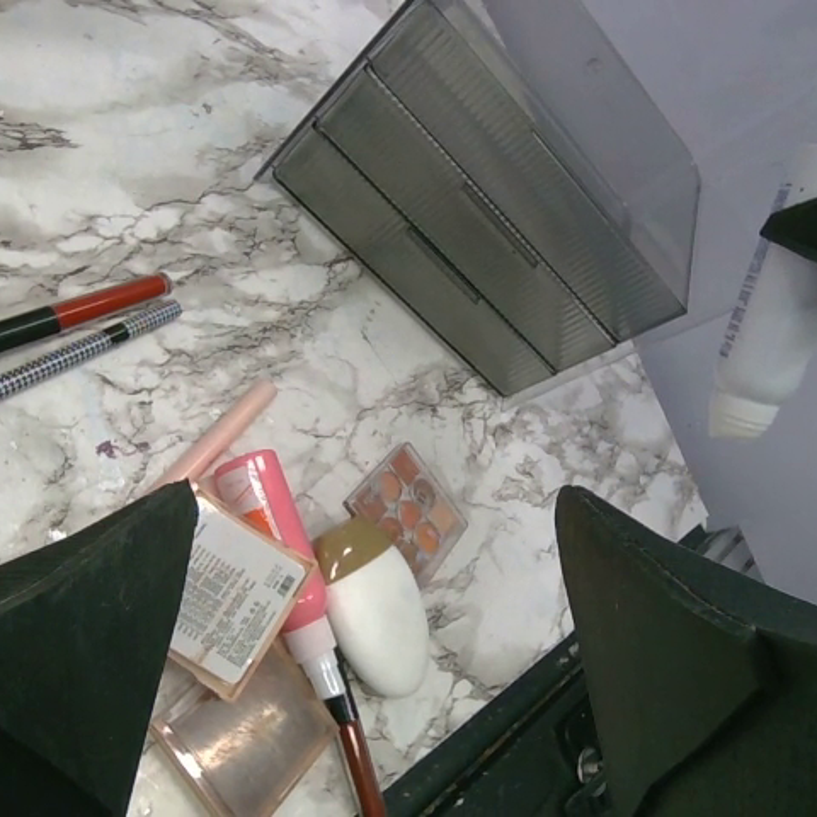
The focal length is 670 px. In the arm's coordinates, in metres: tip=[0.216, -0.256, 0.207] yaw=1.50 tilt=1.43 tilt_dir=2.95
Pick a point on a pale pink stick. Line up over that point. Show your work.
Pale pink stick: at (259, 395)
Spot straight below the gripper: (85, 633)
Offset right in the picture ≈ 0.059 m
Offset up in the picture ≈ 0.133 m
Picture right, in the arm's axes = (cos(yaw), sin(yaw)) = (cos(1.50), sin(1.50)) = (0.071, 0.997)
Picture up, in the arm's axes = (-sin(yaw), cos(yaw)) = (-0.997, 0.071)
Move = offset right * picture right + offset up * picture up = 0.059 * (0.071, 0.997) + 0.133 * (-0.997, 0.071) = (-0.128, 0.068) m
Goal = tip + move = (0.216, -0.256) + (-0.128, 0.068) = (0.088, -0.188) m
Distance to move = sqrt((-0.128)^2 + 0.068^2) = 0.145 m
Lined up already (within 0.02 m)? 0.145 >= 0.02, so no
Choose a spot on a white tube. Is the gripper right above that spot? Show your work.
White tube: at (790, 293)
Spot straight below the gripper: (85, 633)
Offset right in the picture ≈ 0.231 m
Offset up in the picture ≈ 0.161 m
Picture right, in the arm's axes = (cos(yaw), sin(yaw)) = (cos(1.50), sin(1.50)) = (0.071, 0.997)
Picture up, in the arm's axes = (-sin(yaw), cos(yaw)) = (-0.997, 0.071)
Move = offset right * picture right + offset up * picture up = 0.231 * (0.071, 0.997) + 0.161 * (-0.997, 0.071) = (-0.144, 0.242) m
Goal = tip + move = (0.216, -0.256) + (-0.144, 0.242) = (0.072, -0.014) m
Distance to move = sqrt((-0.144)^2 + 0.242^2) = 0.282 m
Lined up (within 0.02 m)? 0.282 >= 0.02, so no
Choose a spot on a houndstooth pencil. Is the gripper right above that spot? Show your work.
Houndstooth pencil: at (150, 319)
Spot straight below the gripper: (85, 633)
Offset right in the picture ≈ -0.007 m (as if seen from straight overhead; perspective puts the point's pixel right of the landing spot)
Offset up in the picture ≈ 0.153 m
Picture right, in the arm's axes = (cos(yaw), sin(yaw)) = (cos(1.50), sin(1.50)) = (0.071, 0.997)
Picture up, in the arm's axes = (-sin(yaw), cos(yaw)) = (-0.997, 0.071)
Move = offset right * picture right + offset up * picture up = -0.007 * (0.071, 0.997) + 0.153 * (-0.997, 0.071) = (-0.153, 0.004) m
Goal = tip + move = (0.216, -0.256) + (-0.153, 0.004) = (0.063, -0.252) m
Distance to move = sqrt((-0.153)^2 + 0.004^2) = 0.153 m
Lined up (within 0.02 m)? 0.153 >= 0.02, so no
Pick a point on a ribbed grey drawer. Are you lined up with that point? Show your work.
Ribbed grey drawer: at (314, 171)
Spot straight below the gripper: (85, 633)
Offset right in the picture ≈ 0.061 m
Offset up in the picture ≈ 0.286 m
Picture right, in the arm's axes = (cos(yaw), sin(yaw)) = (cos(1.50), sin(1.50)) = (0.071, 0.997)
Picture up, in the arm's axes = (-sin(yaw), cos(yaw)) = (-0.997, 0.071)
Move = offset right * picture right + offset up * picture up = 0.061 * (0.071, 0.997) + 0.286 * (-0.997, 0.071) = (-0.281, 0.081) m
Goal = tip + move = (0.216, -0.256) + (-0.281, 0.081) = (-0.065, -0.175) m
Distance to move = sqrt((-0.281)^2 + 0.081^2) = 0.292 m
Lined up (within 0.02 m)? 0.292 >= 0.02, so no
